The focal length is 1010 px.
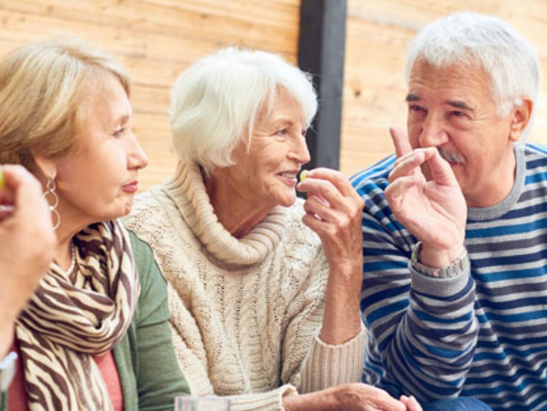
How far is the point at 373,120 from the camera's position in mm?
4856

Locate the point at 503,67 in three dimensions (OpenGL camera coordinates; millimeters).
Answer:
(475, 285, -2091)

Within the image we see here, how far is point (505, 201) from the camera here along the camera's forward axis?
6.97 ft

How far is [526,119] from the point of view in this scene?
85.2 inches

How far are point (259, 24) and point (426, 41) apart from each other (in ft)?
7.26

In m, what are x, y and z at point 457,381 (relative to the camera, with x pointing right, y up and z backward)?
(0.37, -0.35, -2.02)

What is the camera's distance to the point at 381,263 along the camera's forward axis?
213 centimetres

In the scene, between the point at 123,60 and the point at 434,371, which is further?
the point at 123,60

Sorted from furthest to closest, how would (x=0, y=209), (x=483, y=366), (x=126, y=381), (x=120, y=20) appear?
(x=120, y=20) > (x=483, y=366) > (x=126, y=381) > (x=0, y=209)

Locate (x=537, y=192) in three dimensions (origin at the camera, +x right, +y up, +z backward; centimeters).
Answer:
(56, 3, -215)

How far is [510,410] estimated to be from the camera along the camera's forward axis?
220 cm

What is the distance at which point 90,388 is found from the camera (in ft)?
5.62

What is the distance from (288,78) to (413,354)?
65 centimetres

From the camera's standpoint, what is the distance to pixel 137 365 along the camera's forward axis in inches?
72.7

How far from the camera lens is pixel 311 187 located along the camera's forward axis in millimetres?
2009

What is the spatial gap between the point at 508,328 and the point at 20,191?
133cm

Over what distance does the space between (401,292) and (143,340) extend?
1.88 feet

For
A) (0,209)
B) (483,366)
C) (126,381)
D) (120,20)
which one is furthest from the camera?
(120,20)

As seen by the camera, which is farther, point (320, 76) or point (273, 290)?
point (320, 76)

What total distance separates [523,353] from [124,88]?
995 millimetres

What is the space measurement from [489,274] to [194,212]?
631 mm

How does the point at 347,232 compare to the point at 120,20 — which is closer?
the point at 347,232

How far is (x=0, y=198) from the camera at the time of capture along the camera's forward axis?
1101 millimetres
